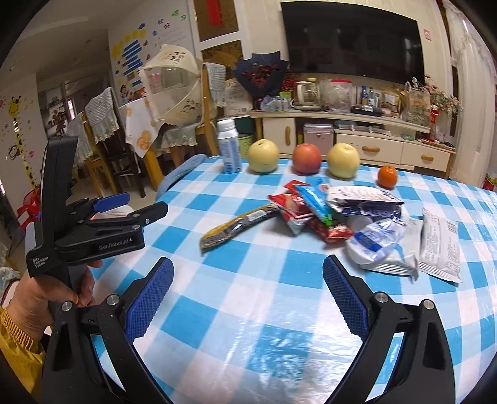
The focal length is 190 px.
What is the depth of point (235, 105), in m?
1.458
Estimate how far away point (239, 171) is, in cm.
48.9
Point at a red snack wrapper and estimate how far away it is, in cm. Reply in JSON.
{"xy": [337, 232], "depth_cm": 24.3}
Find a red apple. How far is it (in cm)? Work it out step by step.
Position in the image: (306, 157)
Endpoints: (307, 143), (307, 174)
Size in pixels = 174 - 143 = 31 px
Real size ≈ 7.1 cm
Distance from the camera = focal length * real size / size in pixels = 190 * 7.1 / 31 = 43.5 cm
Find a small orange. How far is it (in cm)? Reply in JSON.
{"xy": [387, 174], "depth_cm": 33.2}
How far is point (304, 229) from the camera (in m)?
0.289
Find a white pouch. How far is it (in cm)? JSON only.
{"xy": [403, 260], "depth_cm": 18.1}
